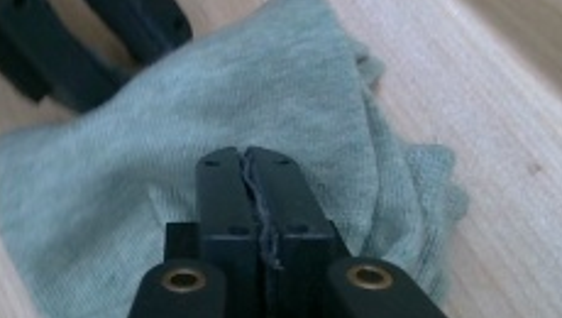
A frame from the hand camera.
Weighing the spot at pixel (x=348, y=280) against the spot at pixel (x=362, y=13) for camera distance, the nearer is the spot at pixel (x=348, y=280).
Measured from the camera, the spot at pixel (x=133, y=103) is 9.4 centimeters away.
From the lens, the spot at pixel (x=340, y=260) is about 6.7 centimeters away.
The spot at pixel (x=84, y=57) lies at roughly 10.5 centimeters from the camera.
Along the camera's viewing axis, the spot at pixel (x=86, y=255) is 9.6 centimeters out.
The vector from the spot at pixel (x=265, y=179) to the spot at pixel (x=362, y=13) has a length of 6.9 centimeters.
